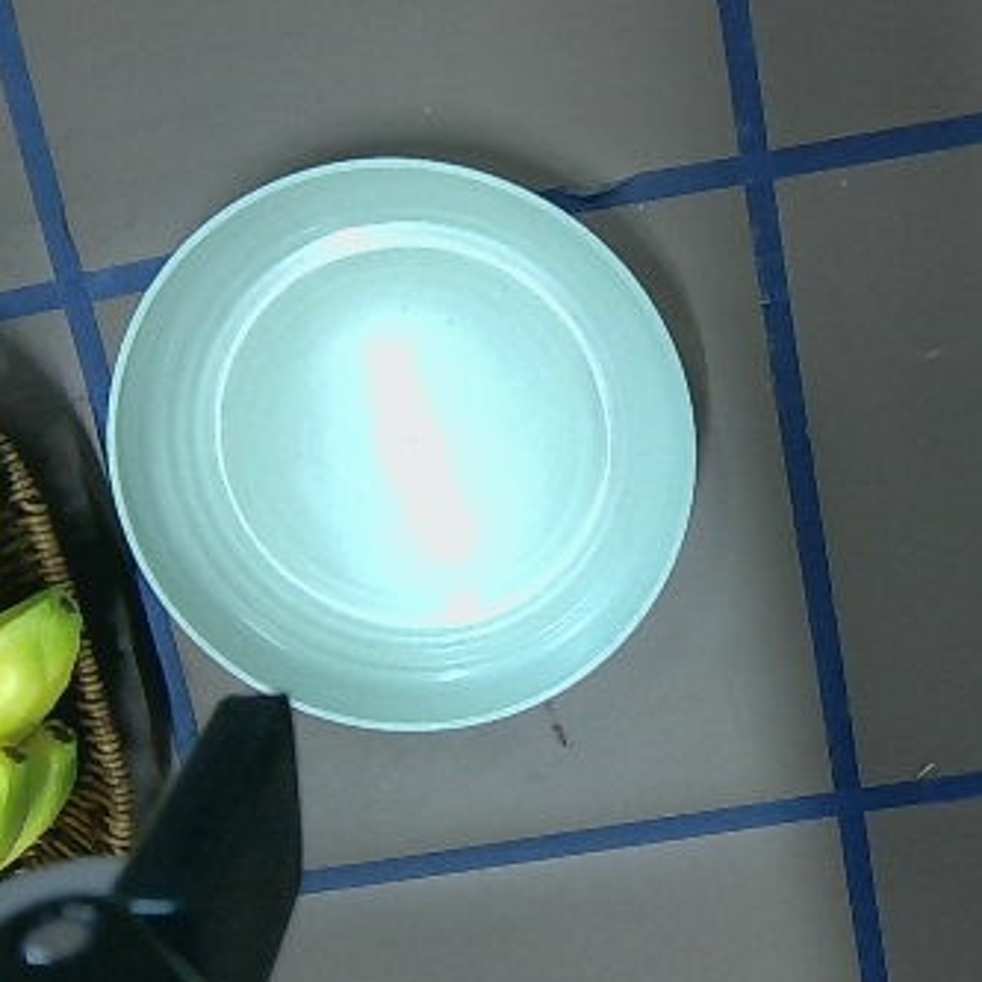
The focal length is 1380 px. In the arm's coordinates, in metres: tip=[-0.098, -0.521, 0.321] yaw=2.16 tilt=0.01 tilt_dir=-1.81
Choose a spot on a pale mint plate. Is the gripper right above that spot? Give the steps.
Pale mint plate: at (405, 458)
Where the gripper would land: (670, 310)
Gap right in the picture ≈ -0.092 m
Gap up in the picture ≈ -0.049 m
Picture right, in the arm's axes = (cos(yaw), sin(yaw)) = (cos(2.16), sin(2.16)) = (-0.556, 0.831)
Picture up, in the arm's axes = (-sin(yaw), cos(yaw)) = (-0.831, -0.556)
Move = gap right · picture right + gap up · picture up = -0.092 · (-0.556, 0.831) + (-0.049) · (-0.831, -0.556) = (0.092, -0.049) m
Target = tip + move = (-0.098, -0.521) + (0.092, -0.049) = (-0.006, -0.570) m
Length of the move = √(0.092² + (-0.049)²) = 0.104 m
Lined up (within 0.02 m)? 0.104 ≥ 0.02, so no
